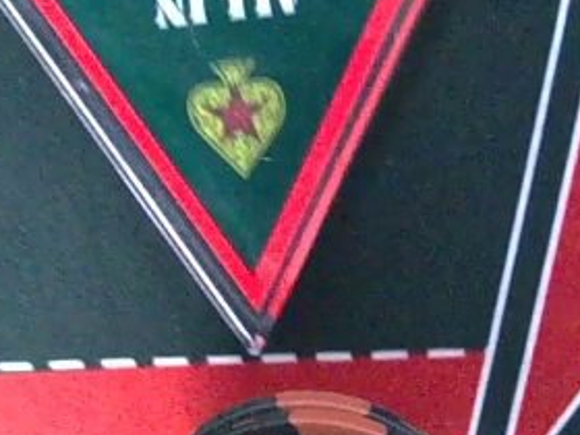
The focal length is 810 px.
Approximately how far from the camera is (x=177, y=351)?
4.48 inches

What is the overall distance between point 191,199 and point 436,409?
1.73 inches

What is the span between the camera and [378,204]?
0.356 feet

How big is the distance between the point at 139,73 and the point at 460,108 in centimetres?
4.2

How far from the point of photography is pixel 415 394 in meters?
0.11

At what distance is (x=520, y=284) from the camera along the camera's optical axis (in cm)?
10.8

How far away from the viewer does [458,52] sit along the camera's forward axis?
0.10m

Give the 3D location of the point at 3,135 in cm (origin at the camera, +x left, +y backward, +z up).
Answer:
(4.0, -11.3, 1.1)

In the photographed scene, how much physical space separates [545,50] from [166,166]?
5.1 centimetres

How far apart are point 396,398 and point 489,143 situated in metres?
0.04

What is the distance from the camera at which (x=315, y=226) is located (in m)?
0.11

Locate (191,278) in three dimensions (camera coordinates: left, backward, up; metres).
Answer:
(0.014, -0.112, -0.009)

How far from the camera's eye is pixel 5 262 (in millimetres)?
115

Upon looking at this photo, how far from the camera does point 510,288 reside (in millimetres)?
108

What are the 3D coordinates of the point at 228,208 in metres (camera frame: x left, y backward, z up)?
(0.008, -0.106, 0.001)

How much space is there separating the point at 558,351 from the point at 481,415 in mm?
14

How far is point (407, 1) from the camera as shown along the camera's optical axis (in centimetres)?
10.2

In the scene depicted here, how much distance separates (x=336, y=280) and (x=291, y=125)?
2.2 centimetres
